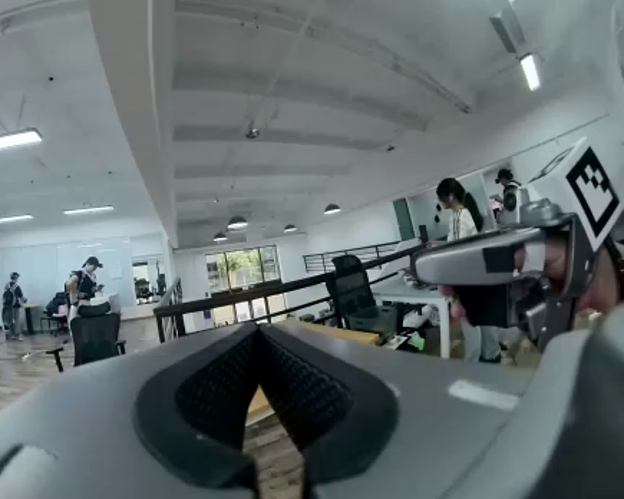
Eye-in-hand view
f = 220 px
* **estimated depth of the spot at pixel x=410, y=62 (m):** 2.5
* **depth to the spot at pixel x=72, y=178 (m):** 2.9
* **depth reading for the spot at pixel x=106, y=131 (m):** 2.3
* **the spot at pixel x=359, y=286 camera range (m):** 2.0
